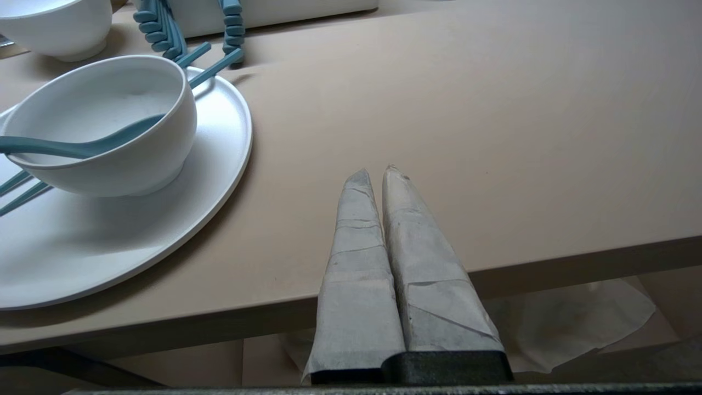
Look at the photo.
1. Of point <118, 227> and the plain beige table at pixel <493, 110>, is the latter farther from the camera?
yes
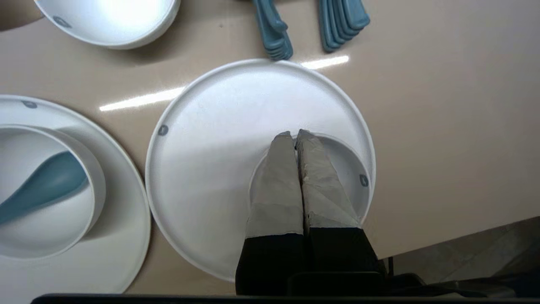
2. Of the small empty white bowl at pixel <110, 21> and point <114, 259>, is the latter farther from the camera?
yes
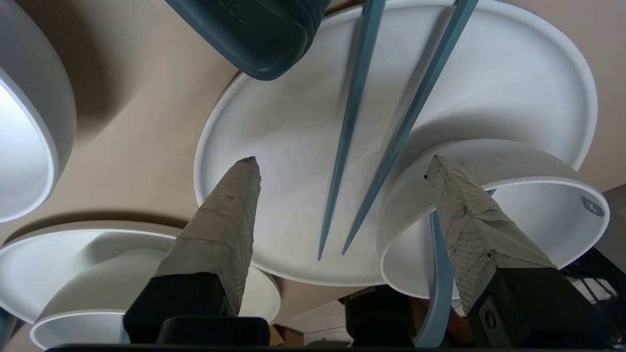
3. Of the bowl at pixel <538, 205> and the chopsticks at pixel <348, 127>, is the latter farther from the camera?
no
